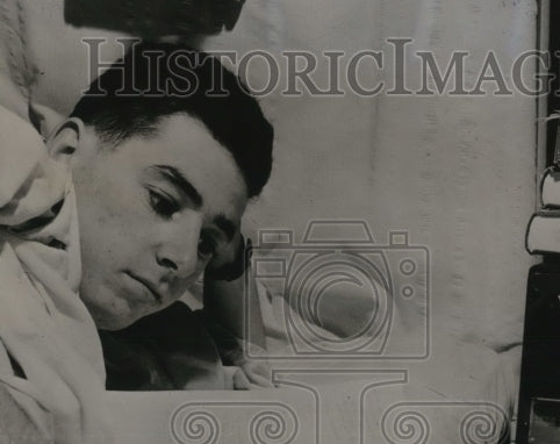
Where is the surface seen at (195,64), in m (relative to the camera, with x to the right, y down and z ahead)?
(-0.16, -0.30, 2.14)

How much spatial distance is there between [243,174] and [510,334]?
0.59 meters

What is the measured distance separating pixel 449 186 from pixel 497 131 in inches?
5.5

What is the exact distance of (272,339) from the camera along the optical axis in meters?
2.11

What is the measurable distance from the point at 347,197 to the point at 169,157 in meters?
0.35

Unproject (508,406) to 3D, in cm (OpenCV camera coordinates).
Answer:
(43, 35, 207)

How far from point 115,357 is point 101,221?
0.26 metres

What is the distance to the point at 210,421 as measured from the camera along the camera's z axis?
208 centimetres

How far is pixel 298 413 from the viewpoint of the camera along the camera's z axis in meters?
2.08

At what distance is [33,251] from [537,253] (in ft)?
3.10

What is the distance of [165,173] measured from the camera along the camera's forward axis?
2.13 metres

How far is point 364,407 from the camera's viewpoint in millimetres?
2066

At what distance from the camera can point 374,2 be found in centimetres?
211

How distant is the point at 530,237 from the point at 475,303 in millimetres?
163

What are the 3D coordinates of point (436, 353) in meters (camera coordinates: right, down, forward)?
(0.30, 0.25, 2.08)

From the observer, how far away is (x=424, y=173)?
2101mm

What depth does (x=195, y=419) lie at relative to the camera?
82.1 inches

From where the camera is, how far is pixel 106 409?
6.86 ft
